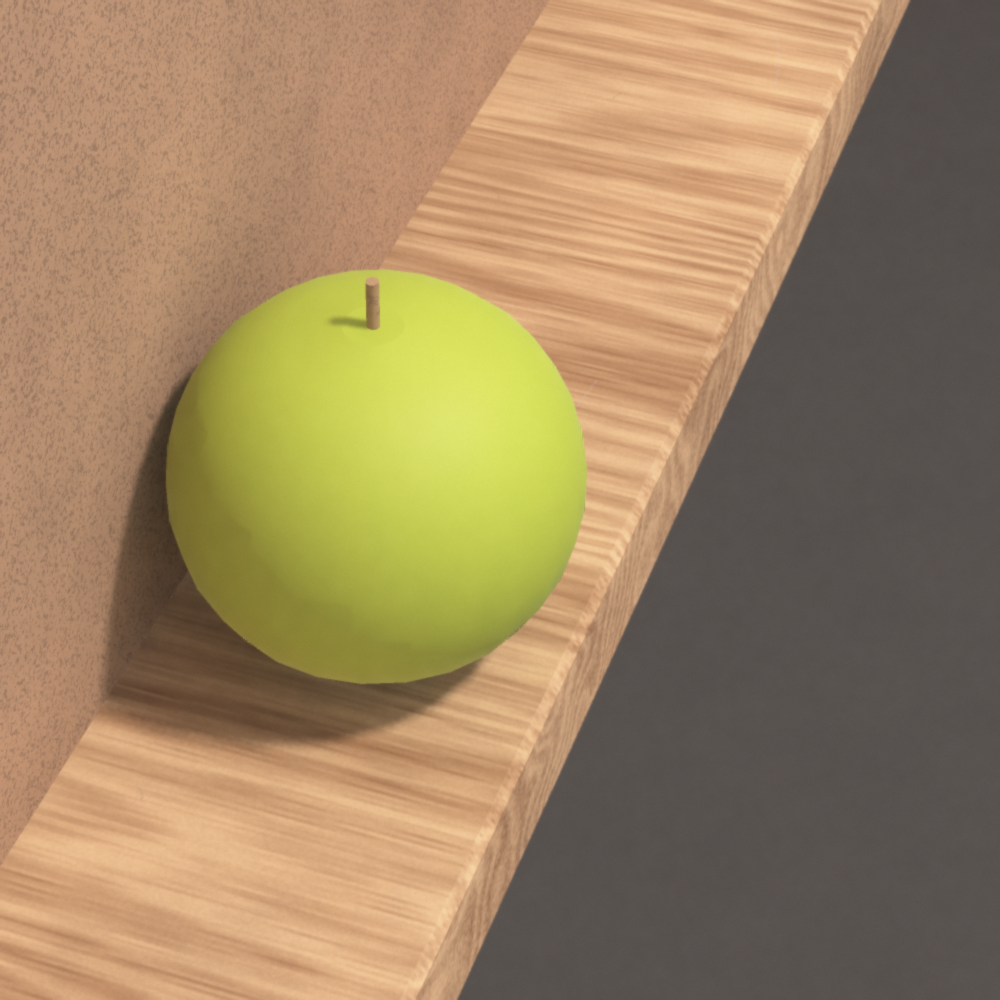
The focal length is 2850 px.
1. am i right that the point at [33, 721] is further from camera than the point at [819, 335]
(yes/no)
no
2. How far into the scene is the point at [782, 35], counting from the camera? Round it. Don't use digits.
seventy-two centimetres
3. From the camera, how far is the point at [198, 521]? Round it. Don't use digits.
fifty-two centimetres
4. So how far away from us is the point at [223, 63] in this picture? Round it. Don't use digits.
fifty-three centimetres
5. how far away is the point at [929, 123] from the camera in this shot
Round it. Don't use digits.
one hundred ninety-two centimetres
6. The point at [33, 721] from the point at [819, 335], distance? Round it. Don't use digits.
one hundred twenty-seven centimetres
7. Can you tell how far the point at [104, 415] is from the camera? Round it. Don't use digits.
fifty-one centimetres
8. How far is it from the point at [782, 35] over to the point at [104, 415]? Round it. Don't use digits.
twenty-seven centimetres
